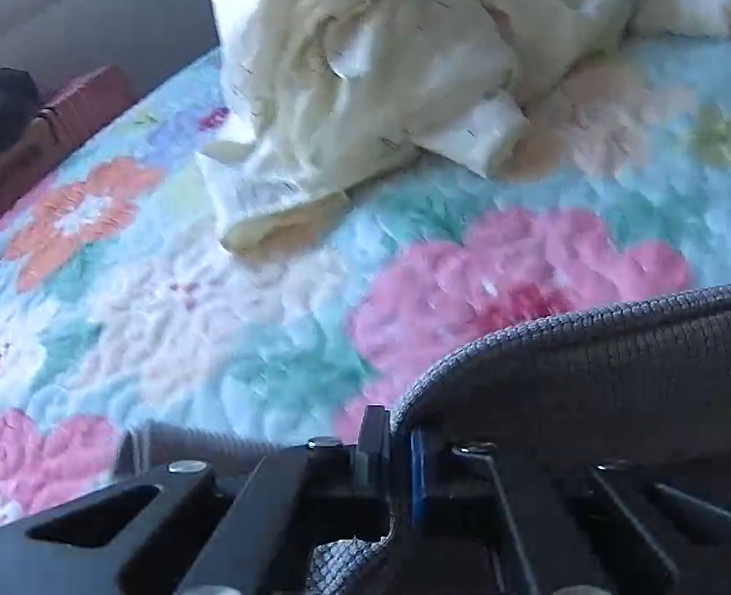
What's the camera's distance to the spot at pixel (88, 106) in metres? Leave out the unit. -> 0.709
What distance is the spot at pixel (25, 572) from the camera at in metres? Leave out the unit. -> 0.058
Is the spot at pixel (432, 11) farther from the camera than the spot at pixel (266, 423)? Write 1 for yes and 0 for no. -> 1
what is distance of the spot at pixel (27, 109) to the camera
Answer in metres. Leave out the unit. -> 0.670
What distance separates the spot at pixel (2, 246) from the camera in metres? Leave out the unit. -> 0.523
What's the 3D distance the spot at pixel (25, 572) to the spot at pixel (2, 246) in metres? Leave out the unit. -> 0.560
